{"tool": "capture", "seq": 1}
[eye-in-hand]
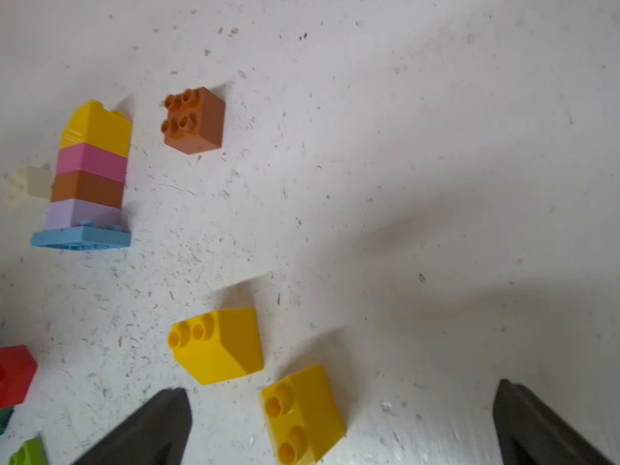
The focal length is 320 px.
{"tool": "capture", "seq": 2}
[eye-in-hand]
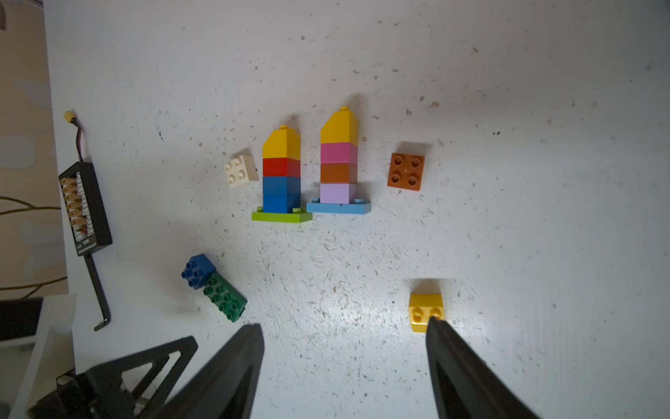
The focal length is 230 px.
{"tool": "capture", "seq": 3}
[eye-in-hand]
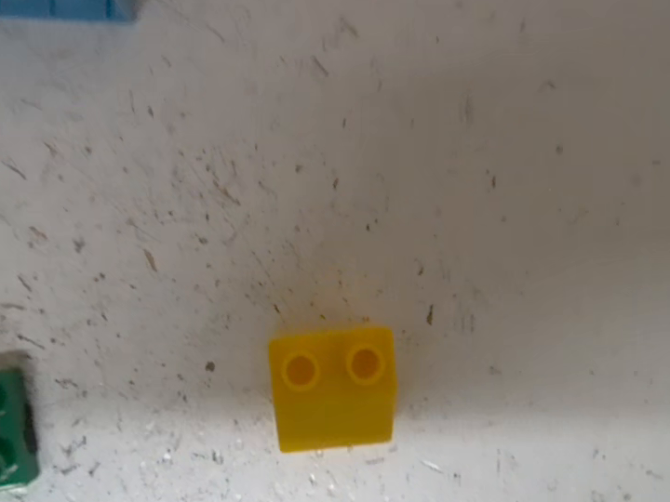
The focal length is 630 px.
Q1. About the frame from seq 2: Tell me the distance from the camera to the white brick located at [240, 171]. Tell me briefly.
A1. Estimated at 29.1 centimetres.

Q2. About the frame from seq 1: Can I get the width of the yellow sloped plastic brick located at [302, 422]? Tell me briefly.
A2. About 3.3 centimetres, judging by the image.

